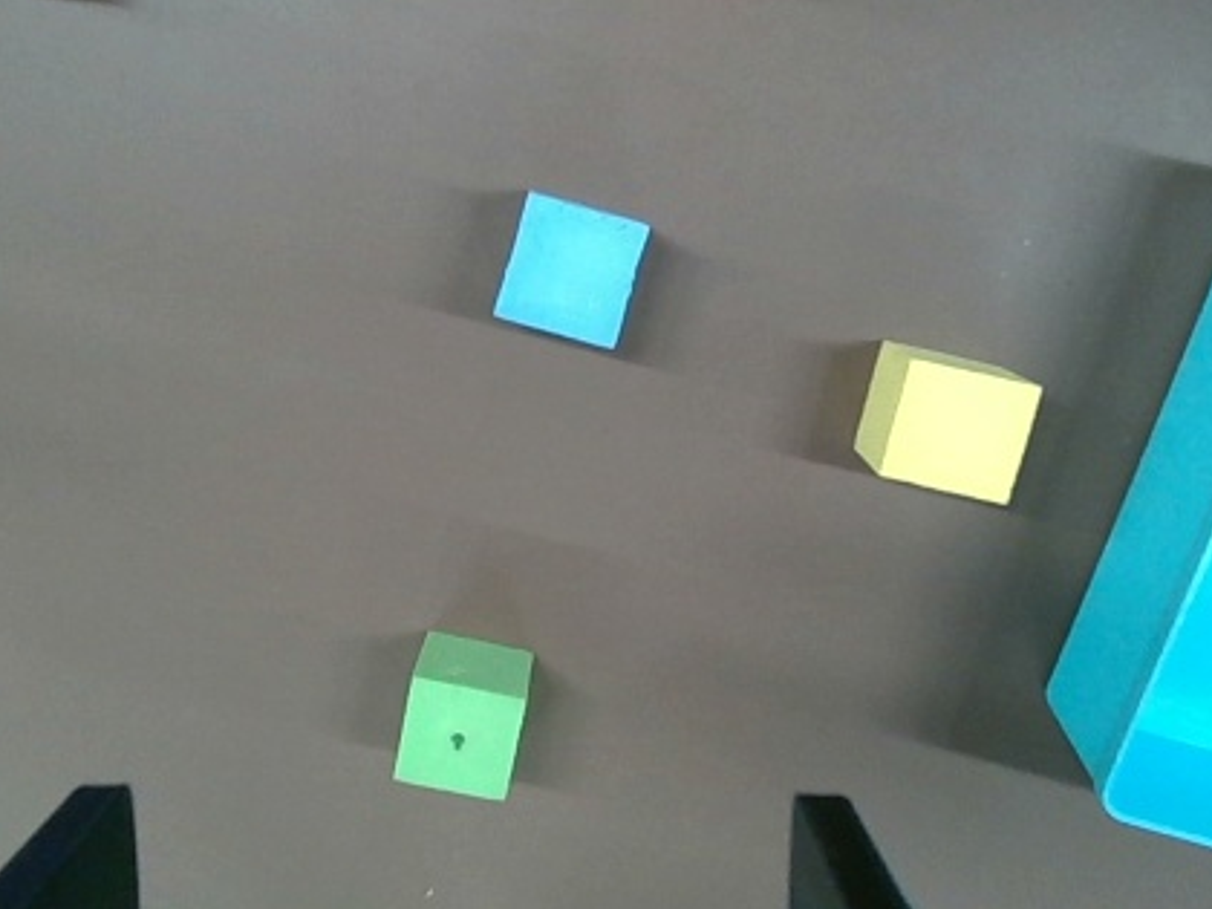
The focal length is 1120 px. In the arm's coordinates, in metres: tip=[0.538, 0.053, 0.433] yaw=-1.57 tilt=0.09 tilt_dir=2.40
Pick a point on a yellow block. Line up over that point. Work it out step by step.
Yellow block: pixel (947, 422)
Going straight down, the gripper lands at: (566, 375)
Offset right in the picture: about 0.182 m
Offset up in the picture: about -0.014 m
Picture right, in the arm's axes = (cos(yaw), sin(yaw)) = (cos(-1.57), sin(-1.57)) = (0.001, -1.000)
Picture up, in the arm's axes = (-sin(yaw), cos(yaw)) = (1.000, 0.001)
Move = offset right * picture right + offset up * picture up = 0.182 * (0.001, -1.000) + (-0.014) * (1.000, 0.001) = (-0.014, -0.182) m
New position = tip + move = (0.538, 0.053) + (-0.014, -0.182) = (0.524, -0.129) m
Length of the move = sqrt((-0.014)^2 + (-0.182)^2) = 0.183 m
Lined up before the move (within 0.02 m)? 0.183 >= 0.02, so no
